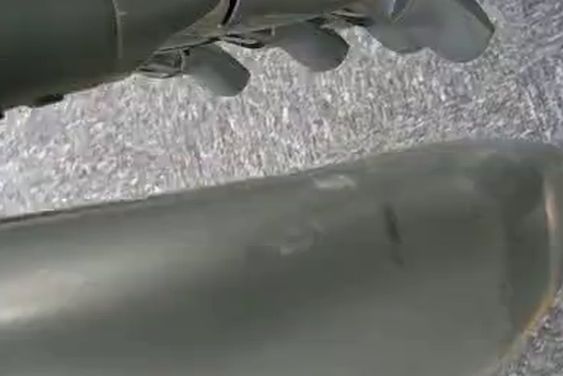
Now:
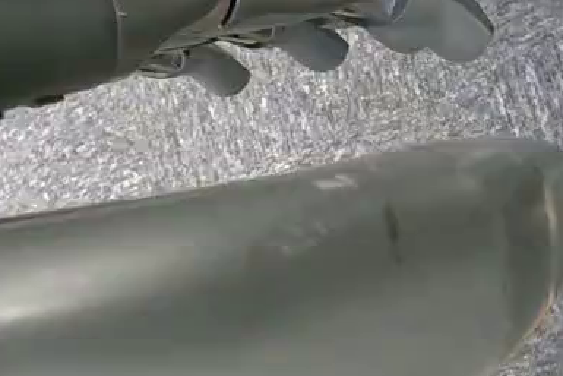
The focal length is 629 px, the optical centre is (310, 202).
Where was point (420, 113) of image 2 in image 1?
[446, 119]
